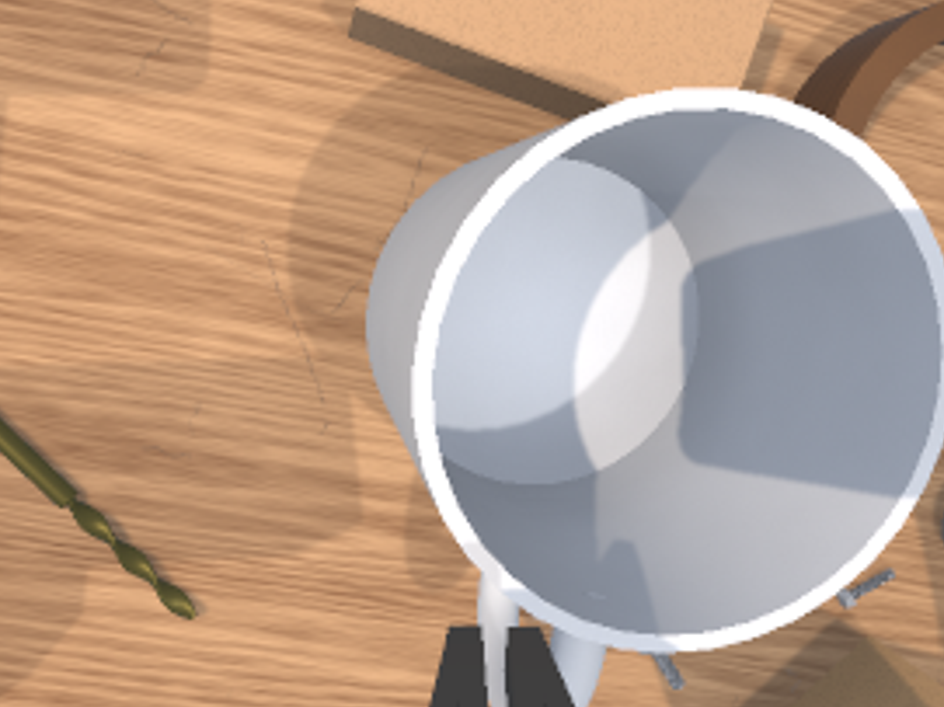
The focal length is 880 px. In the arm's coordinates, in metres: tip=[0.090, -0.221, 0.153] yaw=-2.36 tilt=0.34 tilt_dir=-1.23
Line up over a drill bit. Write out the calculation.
Drill bit: at (67, 499)
Where the gripper would land: (399, 449)
Offset right in the image ~ -0.082 m
Offset up in the image ~ -0.009 m
Image right, in the arm's axes = (cos(yaw), sin(yaw)) = (cos(-2.36), sin(-2.36)) = (-0.710, -0.704)
Image up, in the arm's axes = (-sin(yaw), cos(yaw)) = (0.704, -0.710)
Move = offset right * image right + offset up * image up = -0.082 * (-0.710, -0.704) + (-0.009) * (0.704, -0.710) = (0.052, 0.064) m
Target = tip + move = (0.090, -0.221) + (0.052, 0.064) = (0.142, -0.157) m
Length of the move = sqrt(0.052**2 + 0.064**2) = 0.082 m
Already lined up (within 0.02 m)? 0.082 >= 0.02, so no
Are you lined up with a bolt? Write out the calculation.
Bolt: at (862, 590)
Where the gripper would land: (399, 449)
Offset right in the image ~ 0.132 m
Offset up in the image ~ -0.042 m
Image right, in the arm's axes = (cos(yaw), sin(yaw)) = (cos(-2.36), sin(-2.36)) = (-0.710, -0.704)
Image up, in the arm's axes = (-sin(yaw), cos(yaw)) = (0.704, -0.710)
Move = offset right * image right + offset up * image up = 0.132 * (-0.710, -0.704) + (-0.042) * (0.704, -0.710) = (-0.123, -0.063) m
Target = tip + move = (0.090, -0.221) + (-0.123, -0.063) = (-0.033, -0.284) m
Length of the move = sqrt((-0.123)**2 + (-0.063)**2) = 0.138 m
Lined up (within 0.02 m)? 0.138 >= 0.02, so no
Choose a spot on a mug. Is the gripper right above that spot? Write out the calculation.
Mug: at (667, 370)
Where the gripper would land: (399, 449)
Offset right in the image ~ 0.071 m
Offset up in the image ~ 0.021 m
Image right, in the arm's axes = (cos(yaw), sin(yaw)) = (cos(-2.36), sin(-2.36)) = (-0.710, -0.704)
Image up, in the arm's axes = (-sin(yaw), cos(yaw)) = (0.704, -0.710)
Move = offset right * image right + offset up * image up = 0.071 * (-0.710, -0.704) + 0.021 * (0.704, -0.710) = (-0.036, -0.065) m
Target = tip + move = (0.090, -0.221) + (-0.036, -0.065) = (0.054, -0.286) m
Length of the move = sqrt((-0.036)**2 + (-0.065)**2) = 0.074 m
Lined up (within 0.02 m)? 0.074 >= 0.02, so no
